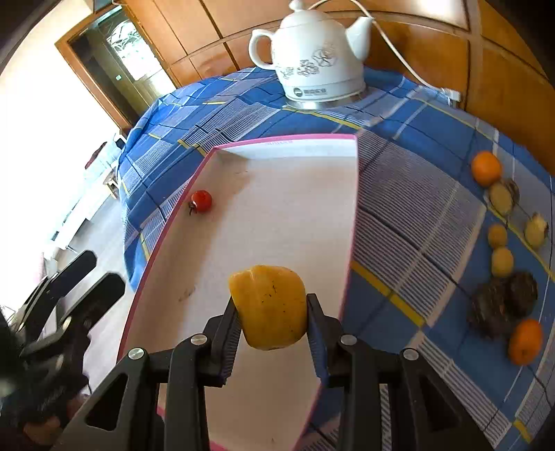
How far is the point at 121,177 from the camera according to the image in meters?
0.481

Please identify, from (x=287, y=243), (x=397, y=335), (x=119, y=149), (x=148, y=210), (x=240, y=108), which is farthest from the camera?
(x=119, y=149)

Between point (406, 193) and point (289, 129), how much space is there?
0.188m

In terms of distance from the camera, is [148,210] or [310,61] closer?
[310,61]

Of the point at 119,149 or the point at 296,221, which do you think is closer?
the point at 296,221

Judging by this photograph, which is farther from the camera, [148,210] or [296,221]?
[148,210]

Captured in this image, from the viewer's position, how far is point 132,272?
0.890 feet

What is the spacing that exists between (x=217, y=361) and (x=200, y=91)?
0.826 metres

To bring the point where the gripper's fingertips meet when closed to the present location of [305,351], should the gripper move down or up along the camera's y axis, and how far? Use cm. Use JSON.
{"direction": "down", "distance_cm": 4.3}

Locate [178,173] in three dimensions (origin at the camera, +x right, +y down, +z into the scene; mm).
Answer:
(-149, -108, 301)

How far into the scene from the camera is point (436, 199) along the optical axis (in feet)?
0.530

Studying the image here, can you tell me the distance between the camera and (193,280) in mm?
202

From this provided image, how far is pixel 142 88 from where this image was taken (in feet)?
8.525

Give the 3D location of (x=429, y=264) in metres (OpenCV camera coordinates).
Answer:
(0.128, 0.019, 0.140)

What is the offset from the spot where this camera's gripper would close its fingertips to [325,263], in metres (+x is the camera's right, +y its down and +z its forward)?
(0.041, -0.020, 0.037)

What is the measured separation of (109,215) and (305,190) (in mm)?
2184

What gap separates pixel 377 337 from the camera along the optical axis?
13.0 cm

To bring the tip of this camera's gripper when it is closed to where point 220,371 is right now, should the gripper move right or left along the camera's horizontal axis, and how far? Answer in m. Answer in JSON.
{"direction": "left", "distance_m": 0.020}

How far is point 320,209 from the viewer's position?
193 mm

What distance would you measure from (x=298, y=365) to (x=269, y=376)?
0.024m

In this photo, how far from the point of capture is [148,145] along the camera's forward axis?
501 millimetres

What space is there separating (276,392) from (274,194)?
18.5 centimetres

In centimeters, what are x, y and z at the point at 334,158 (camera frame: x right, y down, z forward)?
(6.8, -9.3, 21.6)

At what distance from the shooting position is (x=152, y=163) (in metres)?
0.407

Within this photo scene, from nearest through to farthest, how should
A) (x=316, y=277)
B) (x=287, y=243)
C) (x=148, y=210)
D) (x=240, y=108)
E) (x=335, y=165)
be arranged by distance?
(x=316, y=277) < (x=287, y=243) < (x=335, y=165) < (x=148, y=210) < (x=240, y=108)

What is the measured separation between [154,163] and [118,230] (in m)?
1.454

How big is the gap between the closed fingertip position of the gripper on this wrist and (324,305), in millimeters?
45
